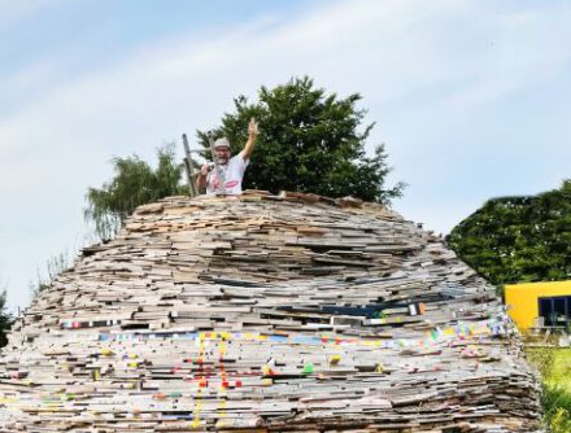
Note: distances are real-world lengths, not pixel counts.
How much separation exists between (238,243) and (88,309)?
66.3 inches

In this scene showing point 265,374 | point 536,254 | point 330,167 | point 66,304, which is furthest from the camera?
point 536,254

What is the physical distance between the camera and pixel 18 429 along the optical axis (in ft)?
22.6

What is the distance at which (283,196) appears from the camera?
9.01 metres

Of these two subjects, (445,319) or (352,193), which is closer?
(445,319)

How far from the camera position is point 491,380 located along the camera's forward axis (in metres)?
7.85

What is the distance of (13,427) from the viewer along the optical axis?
6928 millimetres

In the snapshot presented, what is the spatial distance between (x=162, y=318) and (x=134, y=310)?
38 centimetres

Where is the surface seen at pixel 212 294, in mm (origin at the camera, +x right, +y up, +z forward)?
(-700, -747, 7556)

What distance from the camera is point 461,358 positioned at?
309 inches

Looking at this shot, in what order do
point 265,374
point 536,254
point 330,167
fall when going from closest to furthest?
point 265,374 → point 330,167 → point 536,254

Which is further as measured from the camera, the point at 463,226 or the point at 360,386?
the point at 463,226

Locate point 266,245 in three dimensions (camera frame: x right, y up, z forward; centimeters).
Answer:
(-20, -30, 818)

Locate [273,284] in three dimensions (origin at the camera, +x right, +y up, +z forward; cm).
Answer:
(-13, -68, 794)

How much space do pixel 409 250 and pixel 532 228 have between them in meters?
35.9

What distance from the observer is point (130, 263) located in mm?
8281

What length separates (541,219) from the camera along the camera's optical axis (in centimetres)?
4323

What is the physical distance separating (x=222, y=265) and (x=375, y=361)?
1.77 metres

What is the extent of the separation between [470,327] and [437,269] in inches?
32.3

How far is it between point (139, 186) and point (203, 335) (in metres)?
24.7

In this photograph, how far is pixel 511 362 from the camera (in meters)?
8.36

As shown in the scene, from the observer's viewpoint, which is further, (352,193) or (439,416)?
(352,193)

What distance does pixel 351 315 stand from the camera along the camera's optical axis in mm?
7895
